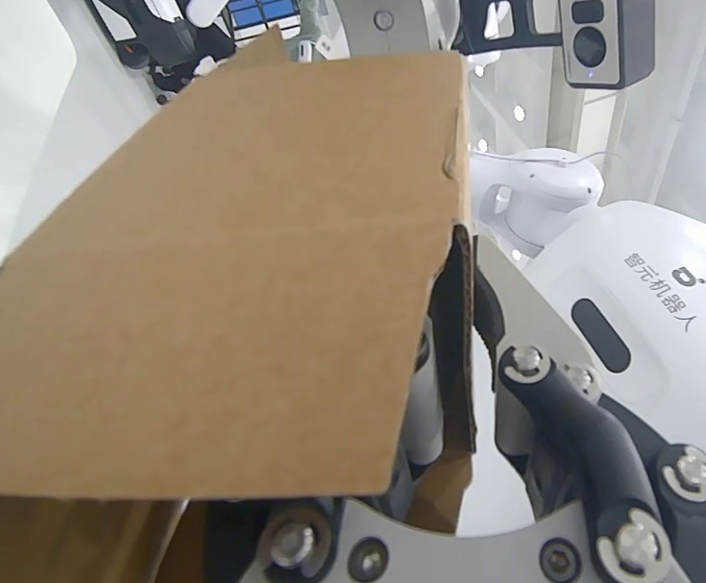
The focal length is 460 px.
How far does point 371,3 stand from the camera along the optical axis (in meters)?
0.185

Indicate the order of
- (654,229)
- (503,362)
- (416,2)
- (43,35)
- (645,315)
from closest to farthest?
(503,362)
(416,2)
(645,315)
(654,229)
(43,35)

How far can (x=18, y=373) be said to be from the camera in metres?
0.089

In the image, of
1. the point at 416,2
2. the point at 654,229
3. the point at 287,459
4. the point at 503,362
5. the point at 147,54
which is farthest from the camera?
the point at 147,54

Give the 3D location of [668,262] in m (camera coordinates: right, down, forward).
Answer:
(0.245, -0.019, 0.317)

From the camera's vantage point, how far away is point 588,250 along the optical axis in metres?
0.363

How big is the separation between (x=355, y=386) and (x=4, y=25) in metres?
0.541

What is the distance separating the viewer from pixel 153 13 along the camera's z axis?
225.8cm

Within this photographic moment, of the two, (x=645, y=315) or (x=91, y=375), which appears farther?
(x=645, y=315)

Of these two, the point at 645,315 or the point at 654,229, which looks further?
the point at 654,229

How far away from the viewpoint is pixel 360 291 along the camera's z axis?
0.276ft

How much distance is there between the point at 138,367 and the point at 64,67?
574mm

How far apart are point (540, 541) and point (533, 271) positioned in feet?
1.232

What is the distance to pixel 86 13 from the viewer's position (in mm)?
2300

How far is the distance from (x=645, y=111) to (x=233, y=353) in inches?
227.21

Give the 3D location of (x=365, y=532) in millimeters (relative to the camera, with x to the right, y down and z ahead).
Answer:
(2, 33, 66)

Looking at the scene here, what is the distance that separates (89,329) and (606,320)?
0.337m

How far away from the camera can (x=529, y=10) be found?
219mm

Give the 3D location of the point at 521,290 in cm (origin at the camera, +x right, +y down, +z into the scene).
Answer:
(4.0, 0.0, 10.6)

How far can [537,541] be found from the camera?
0.061m

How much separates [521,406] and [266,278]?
0.053 meters

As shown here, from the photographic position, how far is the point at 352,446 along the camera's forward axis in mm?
66

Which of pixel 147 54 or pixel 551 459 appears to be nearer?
pixel 551 459
